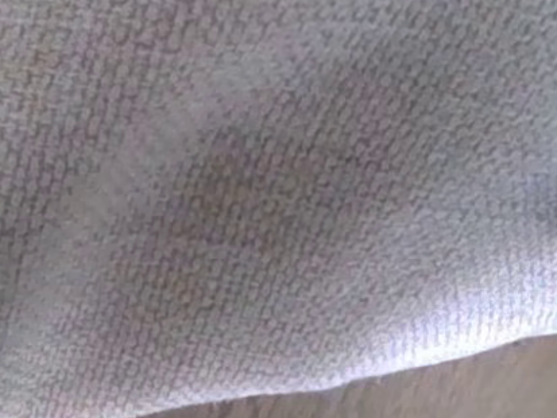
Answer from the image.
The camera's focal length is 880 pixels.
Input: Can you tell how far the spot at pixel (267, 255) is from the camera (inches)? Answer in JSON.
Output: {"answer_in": 5.1}
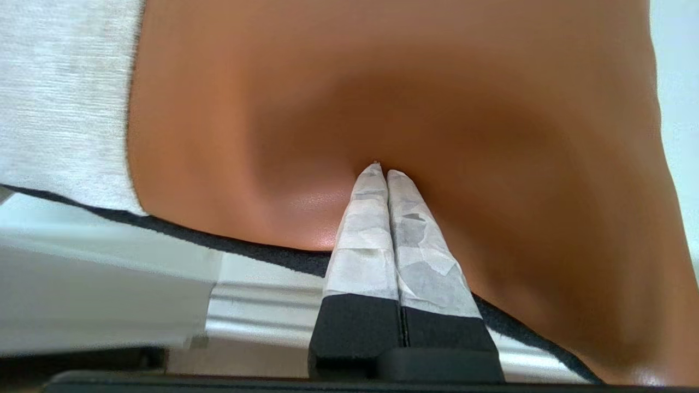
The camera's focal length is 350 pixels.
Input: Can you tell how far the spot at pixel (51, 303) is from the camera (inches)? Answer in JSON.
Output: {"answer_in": 15.5}
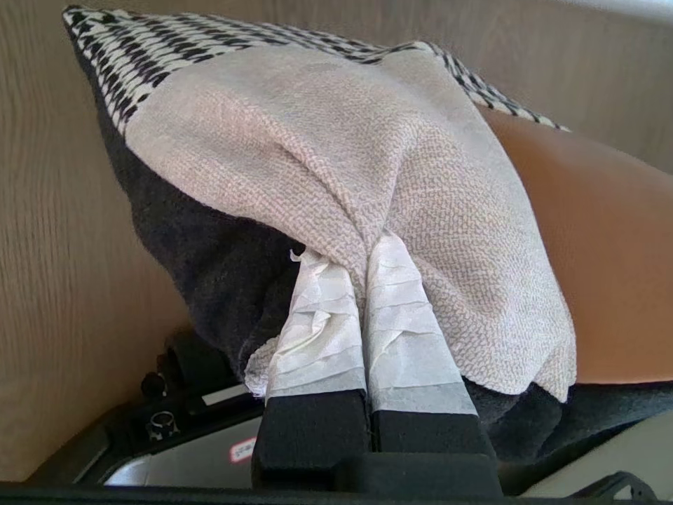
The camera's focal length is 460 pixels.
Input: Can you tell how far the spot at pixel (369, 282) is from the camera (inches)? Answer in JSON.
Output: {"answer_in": 4.2}
